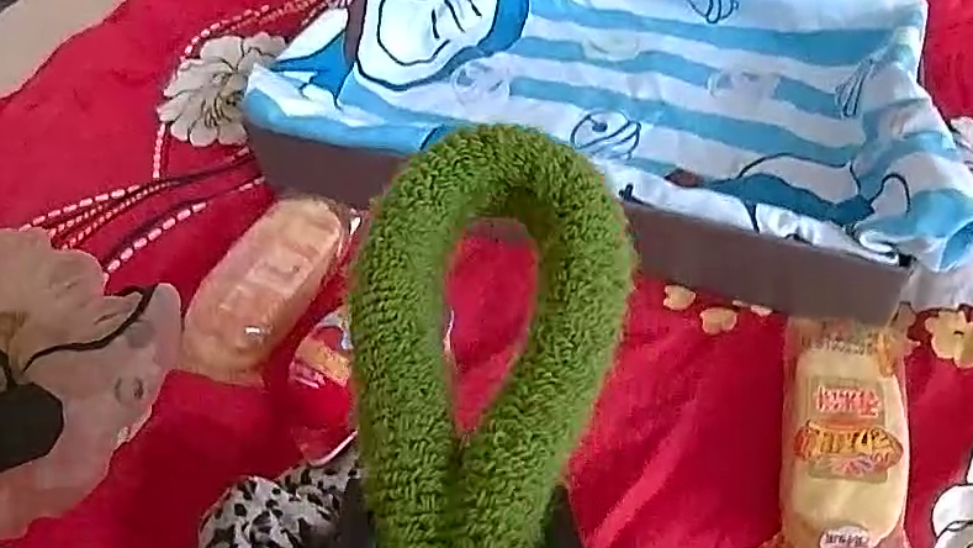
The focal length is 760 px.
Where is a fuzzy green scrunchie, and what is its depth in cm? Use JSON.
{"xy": [455, 509], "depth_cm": 10.0}
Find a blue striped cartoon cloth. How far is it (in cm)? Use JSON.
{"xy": [744, 85], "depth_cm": 36.8}
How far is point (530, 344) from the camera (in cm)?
11.3
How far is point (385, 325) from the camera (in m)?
0.116
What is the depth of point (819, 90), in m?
0.360
